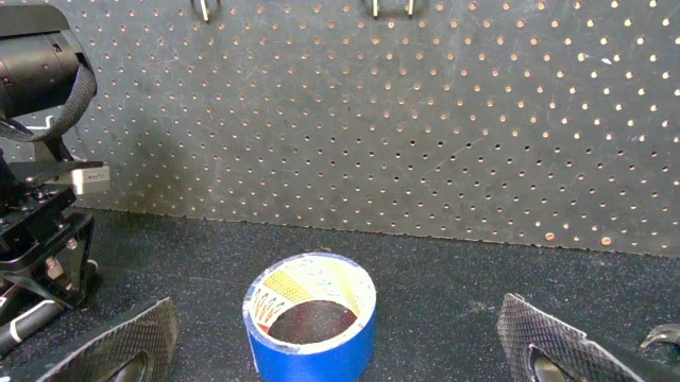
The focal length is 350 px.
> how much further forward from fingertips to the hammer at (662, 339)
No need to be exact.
10 cm.
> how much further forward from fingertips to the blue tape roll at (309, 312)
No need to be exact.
13 cm.
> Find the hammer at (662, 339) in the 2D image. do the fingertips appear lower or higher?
The fingertips are higher in the 2D image.
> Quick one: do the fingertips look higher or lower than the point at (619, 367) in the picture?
In the picture, the fingertips appear higher than the point at (619, 367).
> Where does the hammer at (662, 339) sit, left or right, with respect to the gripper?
The hammer at (662, 339)? right.
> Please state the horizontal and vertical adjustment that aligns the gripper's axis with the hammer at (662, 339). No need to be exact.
To line the gripper up with the hammer at (662, 339) in its own frame, it should move 24 cm to the right and 14 cm down.
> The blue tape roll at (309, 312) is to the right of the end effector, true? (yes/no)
no
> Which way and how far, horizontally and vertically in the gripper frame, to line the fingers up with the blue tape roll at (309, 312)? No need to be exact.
It's 3 cm to the left and 15 cm down in the gripper's frame.
